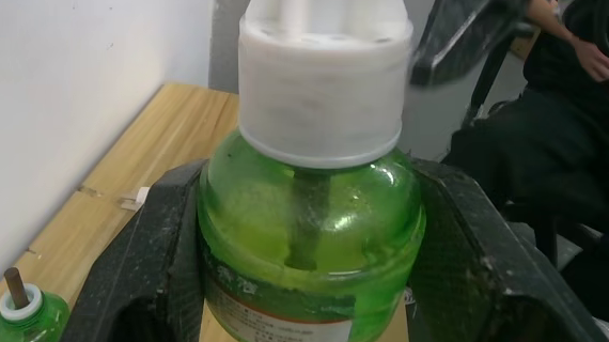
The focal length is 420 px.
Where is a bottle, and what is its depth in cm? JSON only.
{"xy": [310, 243], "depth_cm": 6.6}
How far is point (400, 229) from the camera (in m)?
0.070
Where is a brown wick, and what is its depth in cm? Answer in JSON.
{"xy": [13, 284], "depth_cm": 21.7}
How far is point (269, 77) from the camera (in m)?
0.061
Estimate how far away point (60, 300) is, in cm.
25.2
